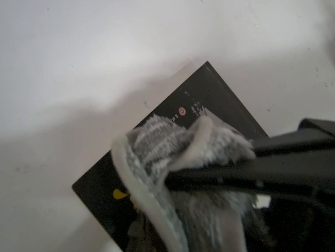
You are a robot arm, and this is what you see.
Camera-to-spot at pixel column 96, row 92 range in cm? Digits only.
Answer:
11.1
Camera-to-spot at pixel column 72, row 23 range in cm? Digits only.
Answer:
11.5
Camera-to-black book seen at column 209, row 95 range in cm? Digits only.
Answer:
15.0
Camera-to-spot at pixel column 192, row 102 range in cm? Digits only.
Answer:
14.0
Camera-to-spot at pixel column 13, row 207 range in cm? Digits only.
Answer:
7.7
Camera-to-spot at pixel column 20, row 22 range in cm? Digits only.
Answer:
9.8
